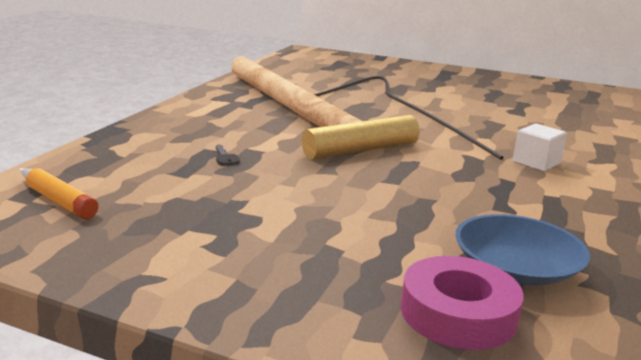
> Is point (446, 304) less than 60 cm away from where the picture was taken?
yes
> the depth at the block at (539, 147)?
59.0 cm
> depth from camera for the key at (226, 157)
57.7 cm
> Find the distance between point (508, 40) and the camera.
96.6 cm
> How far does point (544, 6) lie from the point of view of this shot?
93.3 cm
